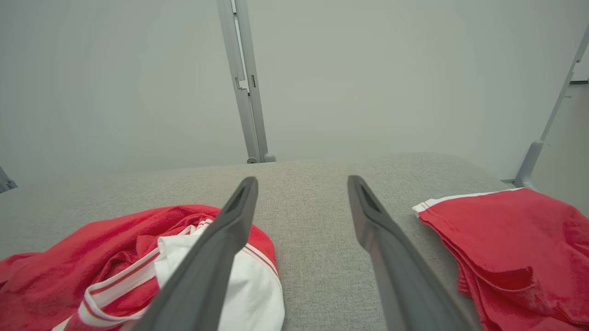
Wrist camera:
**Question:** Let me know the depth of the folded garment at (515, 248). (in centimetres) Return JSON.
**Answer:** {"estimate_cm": 19.8}

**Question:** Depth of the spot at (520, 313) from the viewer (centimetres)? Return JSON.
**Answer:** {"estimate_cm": 16.7}

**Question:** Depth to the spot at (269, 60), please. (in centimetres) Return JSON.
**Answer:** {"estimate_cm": 64.8}

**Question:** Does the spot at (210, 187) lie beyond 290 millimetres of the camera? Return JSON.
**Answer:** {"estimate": true}

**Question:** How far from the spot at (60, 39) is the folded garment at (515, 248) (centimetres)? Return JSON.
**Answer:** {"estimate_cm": 104.5}

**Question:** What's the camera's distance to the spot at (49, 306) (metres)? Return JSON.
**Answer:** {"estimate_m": 0.199}

